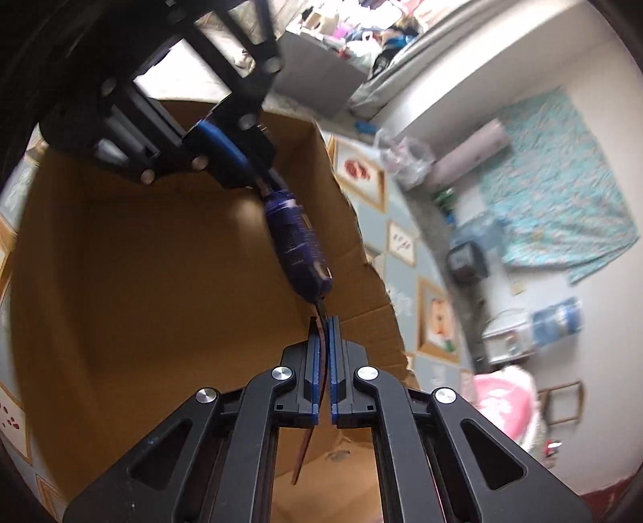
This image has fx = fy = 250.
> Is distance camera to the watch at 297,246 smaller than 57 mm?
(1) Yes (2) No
(2)
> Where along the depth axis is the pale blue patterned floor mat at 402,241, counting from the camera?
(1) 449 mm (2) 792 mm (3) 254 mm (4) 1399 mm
(1)
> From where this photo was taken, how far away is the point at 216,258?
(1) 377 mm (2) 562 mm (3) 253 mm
(3)
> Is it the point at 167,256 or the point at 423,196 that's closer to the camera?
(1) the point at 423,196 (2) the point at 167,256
(2)
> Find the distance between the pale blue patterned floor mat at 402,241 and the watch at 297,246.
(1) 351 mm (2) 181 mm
(1)
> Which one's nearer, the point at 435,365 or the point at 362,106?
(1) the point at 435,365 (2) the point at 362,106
(1)
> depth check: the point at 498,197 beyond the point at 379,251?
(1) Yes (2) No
(1)
